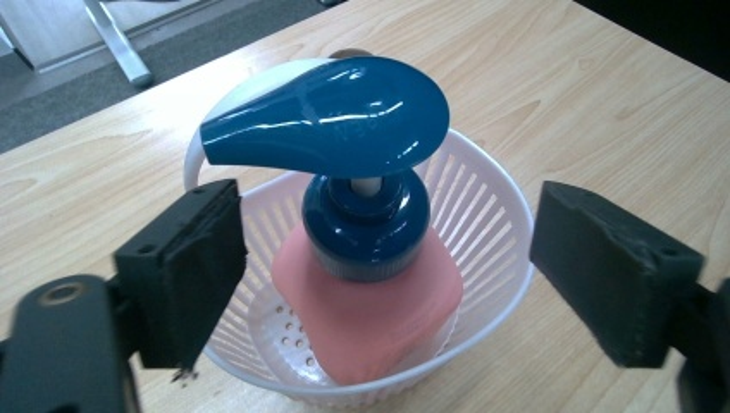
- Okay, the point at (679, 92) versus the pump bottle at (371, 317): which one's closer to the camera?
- The pump bottle at (371, 317)
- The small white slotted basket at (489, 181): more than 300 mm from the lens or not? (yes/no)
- No
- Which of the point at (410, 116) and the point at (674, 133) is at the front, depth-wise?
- The point at (410, 116)
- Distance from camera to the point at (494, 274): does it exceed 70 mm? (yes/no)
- Yes
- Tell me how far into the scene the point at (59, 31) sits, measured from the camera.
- ~1331 mm
